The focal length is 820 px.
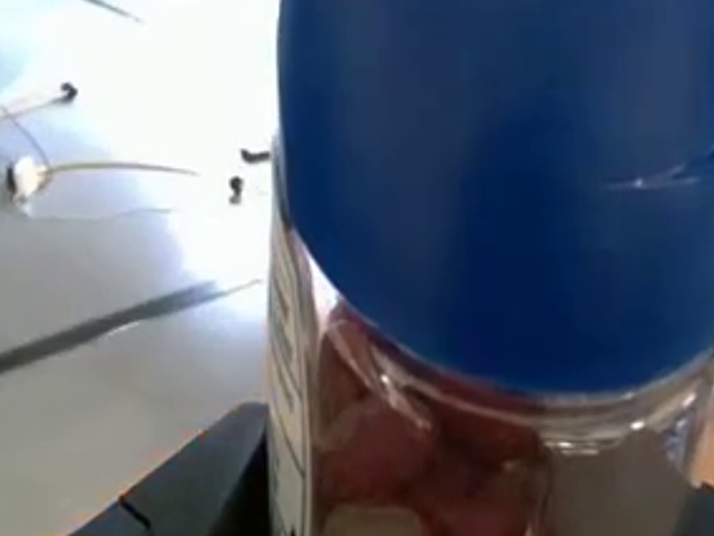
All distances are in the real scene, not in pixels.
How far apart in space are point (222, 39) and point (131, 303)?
242.0 centimetres

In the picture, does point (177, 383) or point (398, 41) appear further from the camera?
point (177, 383)

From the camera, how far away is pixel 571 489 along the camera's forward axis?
69 millimetres

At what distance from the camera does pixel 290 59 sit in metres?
0.069

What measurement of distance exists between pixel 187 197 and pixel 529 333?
8.829ft

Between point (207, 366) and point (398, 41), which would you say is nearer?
point (398, 41)

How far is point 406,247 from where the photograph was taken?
0.067 meters

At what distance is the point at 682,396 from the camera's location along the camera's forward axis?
0.224 ft

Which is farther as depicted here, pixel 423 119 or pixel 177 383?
pixel 177 383

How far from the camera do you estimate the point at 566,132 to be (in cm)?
6.3

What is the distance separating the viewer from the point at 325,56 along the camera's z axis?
0.221 ft

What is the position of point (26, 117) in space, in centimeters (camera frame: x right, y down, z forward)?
(-126.5, -57.6, 311.8)

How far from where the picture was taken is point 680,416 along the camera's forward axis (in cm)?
6.9

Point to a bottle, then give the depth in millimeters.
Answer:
(504, 426), 68 millimeters

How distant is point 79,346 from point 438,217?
1916 mm

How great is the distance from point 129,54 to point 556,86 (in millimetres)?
4038

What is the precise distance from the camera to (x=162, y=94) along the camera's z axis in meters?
3.512

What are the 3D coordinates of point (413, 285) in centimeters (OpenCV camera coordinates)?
(0.5, 0.1, 6.7)
